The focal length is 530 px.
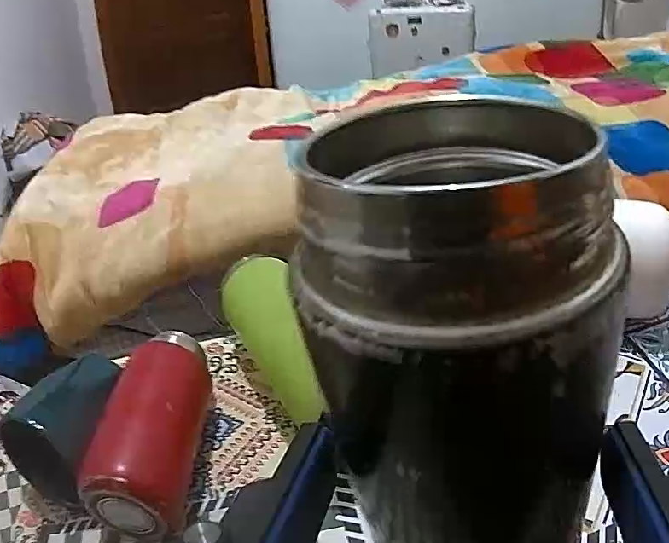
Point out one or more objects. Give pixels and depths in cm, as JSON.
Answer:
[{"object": "black cup", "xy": [471, 398], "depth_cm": 7.1}]

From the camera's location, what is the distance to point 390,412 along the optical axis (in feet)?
0.256

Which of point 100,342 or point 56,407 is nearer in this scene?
point 56,407

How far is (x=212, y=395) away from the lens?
1.160 ft

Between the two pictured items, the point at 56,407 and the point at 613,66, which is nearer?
the point at 56,407

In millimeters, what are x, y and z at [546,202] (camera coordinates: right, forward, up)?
(28, 65, 9)

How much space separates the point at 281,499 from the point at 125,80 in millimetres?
2956

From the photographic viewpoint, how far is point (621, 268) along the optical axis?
74 millimetres

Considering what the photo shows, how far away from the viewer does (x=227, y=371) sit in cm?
37.3

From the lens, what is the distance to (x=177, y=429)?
27.3 cm

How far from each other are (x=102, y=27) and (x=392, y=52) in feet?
5.671

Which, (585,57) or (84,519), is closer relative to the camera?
(84,519)

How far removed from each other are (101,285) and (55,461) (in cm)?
36.2

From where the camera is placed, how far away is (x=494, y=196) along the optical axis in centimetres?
6.3

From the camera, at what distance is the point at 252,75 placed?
2.612m

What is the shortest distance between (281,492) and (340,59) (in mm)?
2164

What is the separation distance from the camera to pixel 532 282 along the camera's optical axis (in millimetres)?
67

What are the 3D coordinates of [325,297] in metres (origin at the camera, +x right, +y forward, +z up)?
(-0.001, 0.080, -0.004)
